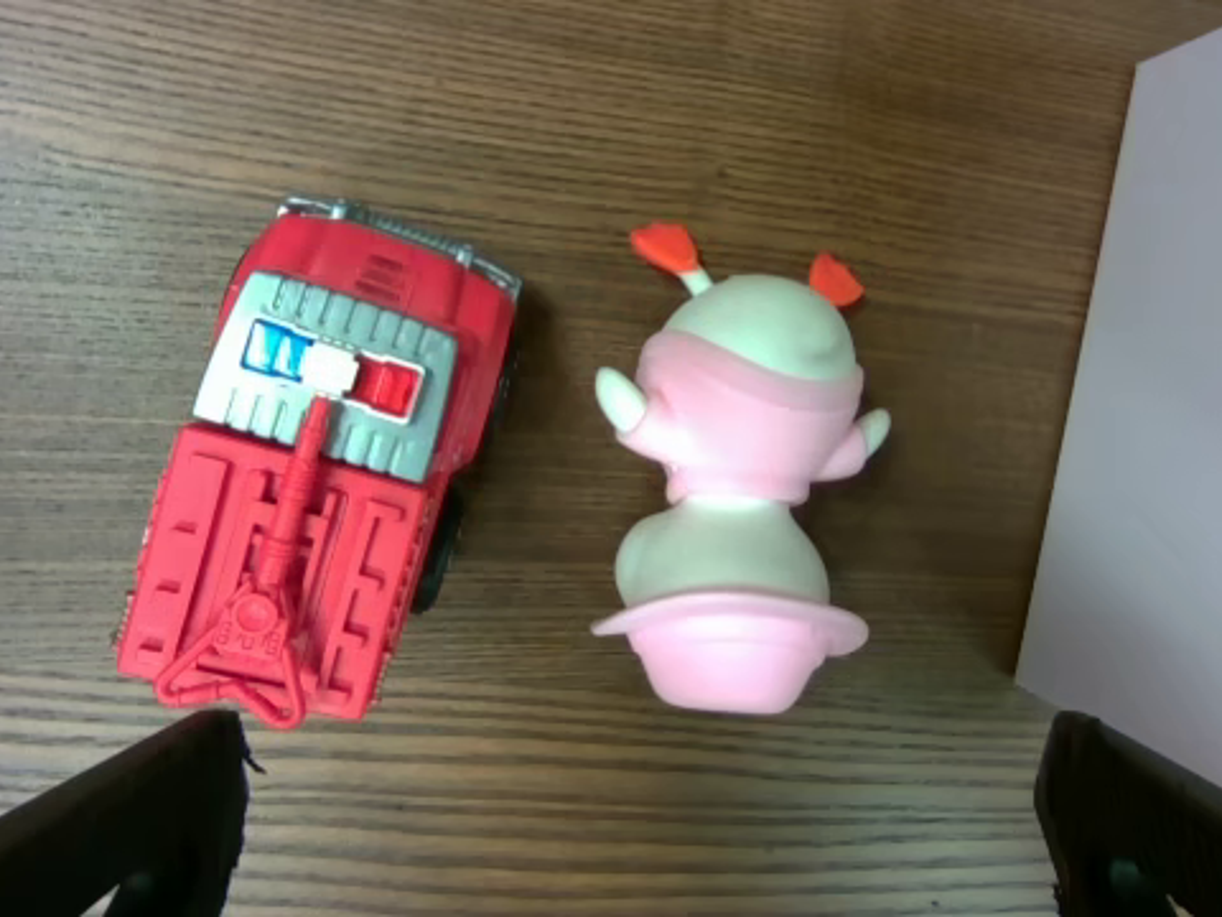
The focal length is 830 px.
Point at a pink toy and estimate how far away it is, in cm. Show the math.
Position in the image: (734, 408)
Endpoints: (710, 710), (756, 277)
Apparent size = √((756 - 710)² + (710 - 277)²) = 435 px
True size ≈ 10.0 cm
Distance = focal length × true size / apparent size = 830 × 10.0 / 435 = 19.1 cm
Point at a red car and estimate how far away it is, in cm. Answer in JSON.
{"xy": [304, 518], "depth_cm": 14.5}
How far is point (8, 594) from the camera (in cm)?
19.8
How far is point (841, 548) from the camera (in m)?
0.242
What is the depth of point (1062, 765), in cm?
9.1
